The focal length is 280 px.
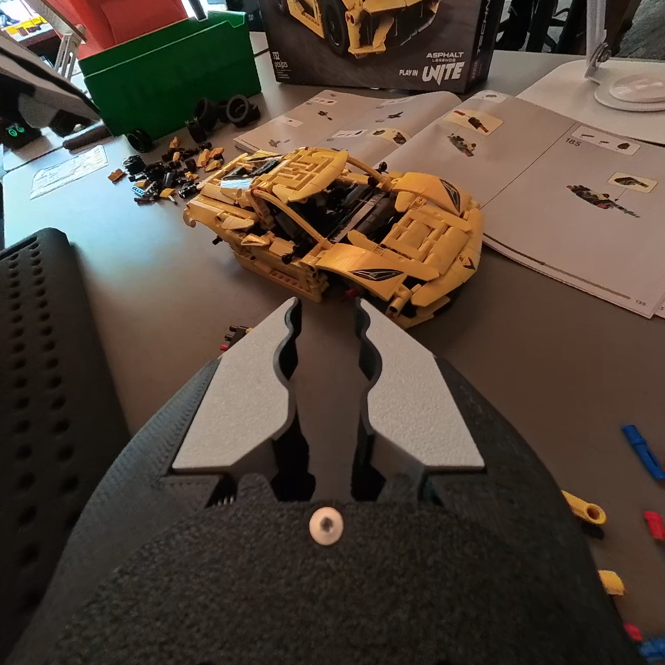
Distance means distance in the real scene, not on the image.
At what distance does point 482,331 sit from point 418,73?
41.5cm

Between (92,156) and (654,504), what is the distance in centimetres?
82.6

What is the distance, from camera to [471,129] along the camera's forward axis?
289 millimetres

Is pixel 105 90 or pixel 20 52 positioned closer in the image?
pixel 20 52

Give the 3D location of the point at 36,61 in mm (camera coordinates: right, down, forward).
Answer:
(-358, -328, 339)

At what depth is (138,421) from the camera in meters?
0.20

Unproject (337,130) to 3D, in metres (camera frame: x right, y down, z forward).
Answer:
(0.007, -0.275, 0.383)

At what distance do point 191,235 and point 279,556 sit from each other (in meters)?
0.35

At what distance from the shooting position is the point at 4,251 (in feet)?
1.11

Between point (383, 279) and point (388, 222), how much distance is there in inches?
2.61

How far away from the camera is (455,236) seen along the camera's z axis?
0.624ft

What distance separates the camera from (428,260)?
0.598 ft

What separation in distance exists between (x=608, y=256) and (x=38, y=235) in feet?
1.89

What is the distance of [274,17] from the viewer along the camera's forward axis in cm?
46.9

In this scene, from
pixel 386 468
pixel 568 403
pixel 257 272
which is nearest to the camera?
pixel 386 468

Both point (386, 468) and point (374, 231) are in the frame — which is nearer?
point (386, 468)

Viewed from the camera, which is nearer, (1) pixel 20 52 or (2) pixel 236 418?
(2) pixel 236 418

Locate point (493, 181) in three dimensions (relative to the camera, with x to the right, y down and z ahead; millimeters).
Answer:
(146, -138, 257)

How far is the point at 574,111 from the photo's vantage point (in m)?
0.30

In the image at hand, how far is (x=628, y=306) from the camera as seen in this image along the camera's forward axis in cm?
17.9

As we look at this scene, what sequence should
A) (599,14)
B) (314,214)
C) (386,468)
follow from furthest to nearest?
(599,14) > (314,214) > (386,468)

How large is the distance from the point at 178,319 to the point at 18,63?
0.39 meters

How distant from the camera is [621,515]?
127 millimetres
